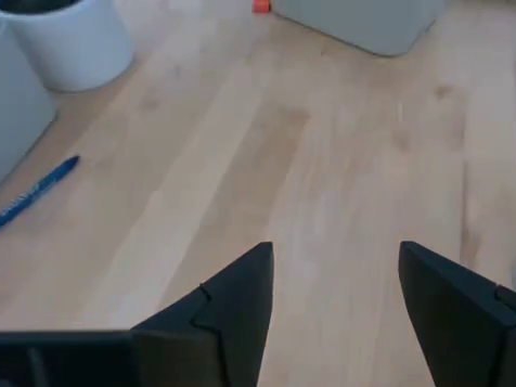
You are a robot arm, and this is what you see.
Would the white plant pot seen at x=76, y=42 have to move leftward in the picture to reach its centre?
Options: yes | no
no
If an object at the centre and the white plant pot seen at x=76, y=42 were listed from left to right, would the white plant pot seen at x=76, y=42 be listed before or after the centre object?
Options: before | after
before
